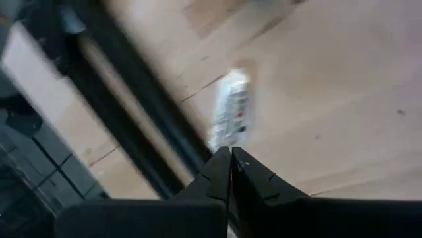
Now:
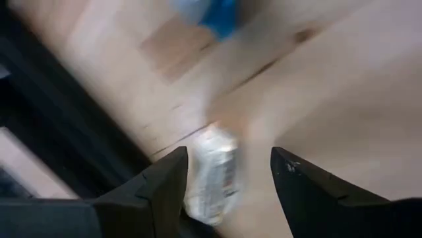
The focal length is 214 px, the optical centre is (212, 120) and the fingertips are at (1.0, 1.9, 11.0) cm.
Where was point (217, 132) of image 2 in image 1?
[236, 72]
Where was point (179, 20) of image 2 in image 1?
out of view
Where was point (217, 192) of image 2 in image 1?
[231, 121]
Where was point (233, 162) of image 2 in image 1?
[245, 94]
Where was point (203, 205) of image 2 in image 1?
[219, 134]
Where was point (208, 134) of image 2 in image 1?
[229, 74]
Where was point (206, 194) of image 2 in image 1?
[223, 122]
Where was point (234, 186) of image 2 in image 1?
[245, 120]
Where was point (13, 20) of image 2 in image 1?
out of view
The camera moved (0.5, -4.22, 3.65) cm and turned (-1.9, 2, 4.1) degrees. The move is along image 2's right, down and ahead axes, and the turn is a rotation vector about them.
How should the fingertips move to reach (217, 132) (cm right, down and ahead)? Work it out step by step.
Match in image 1: (236, 72)
Lens distortion: small
With the camera's turn undone = (236, 72) rotated by (1.9, -2, -4.1) degrees = (225, 63)
Disparity in y = 63 - 132 = -69 px
Pixels from centre = 63 - 120 = -57 px
Depth = (focal length * move down - pixels from centre * move ahead) / disparity = (214 * (-4.22) - (-57) * 3.65) / (-69) = (-903.08 - (-208.05)) / (-69) = -695.03 / (-69) = 10.1 cm
Right of the camera = (x - centre x) * depth / focal length = (217 - 212) * 10.1 / 214 = 0.2 cm
Down from the camera = (y - centre y) * depth / focal length = (132 - 120) * 10.1 / 214 = 0.6 cm
Offset = (right, down, depth) - fingertips = (0.2, 0.6, 10.1) - (1.0, 1.9, 11.0) = (-0.8, -1.3, -0.9) cm
Would the fingertips close on that exact spot? maybe
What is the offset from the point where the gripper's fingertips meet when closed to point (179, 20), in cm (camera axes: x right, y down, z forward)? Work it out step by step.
Match in image 1: out of view, so can't triangulate
Estimated depth ≈ 9.4 cm
Right of the camera = (x - centre x) * depth / focal length = (179 - 212) * 9.4 / 214 = -1.4 cm
Down from the camera = (y - centre y) * depth / focal length = (20 - 120) * 9.4 / 214 = -4.4 cm
Offset = (right, down, depth) - fingertips = (-1.4, -4.4, 9.4) - (1.0, 1.9, 11.0) = (-2.4, -6.3, -1.6) cm
Would the fingertips close on that exact spot? no
